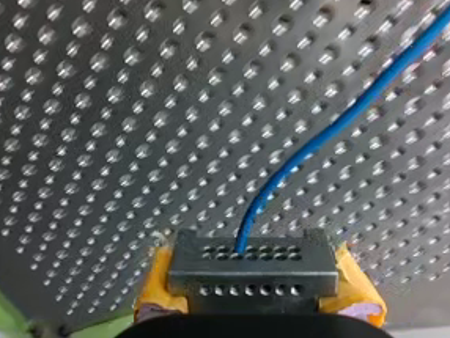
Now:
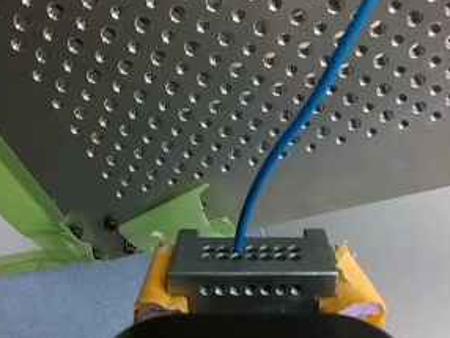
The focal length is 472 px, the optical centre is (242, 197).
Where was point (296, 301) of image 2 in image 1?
moved
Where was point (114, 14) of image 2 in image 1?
[66, 201]
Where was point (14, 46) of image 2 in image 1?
out of view
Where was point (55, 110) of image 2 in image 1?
[21, 253]
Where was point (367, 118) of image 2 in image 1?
hidden
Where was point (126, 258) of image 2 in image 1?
out of view
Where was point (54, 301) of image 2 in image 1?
out of view
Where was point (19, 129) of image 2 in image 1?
out of view
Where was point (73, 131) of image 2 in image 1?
[34, 266]
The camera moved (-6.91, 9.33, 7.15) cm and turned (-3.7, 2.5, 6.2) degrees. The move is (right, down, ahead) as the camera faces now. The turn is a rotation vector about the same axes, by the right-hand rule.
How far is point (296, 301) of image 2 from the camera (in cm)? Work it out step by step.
Match in image 1: it moved, so can't triangulate
Estimated depth ≈ 11.6 cm
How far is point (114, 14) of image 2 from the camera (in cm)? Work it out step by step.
Match in image 1: (66, 201)
Lens distortion: small
Without the rotation = (66, 201) rotated by (3.7, -2.5, -6.2) degrees = (42, 191)
Shift in y = 191 - 14 = 177 px
Pixels from centre = 191 - 197 = -6 px
Depth = (focal length · move down - pixels from centre · move ahead) / shift = (472 · 9.33 - (-6) · 7.15) / 177 = (4403.76 - (-42.9)) / 177 = 4446.66 / 177 = 25.1 cm
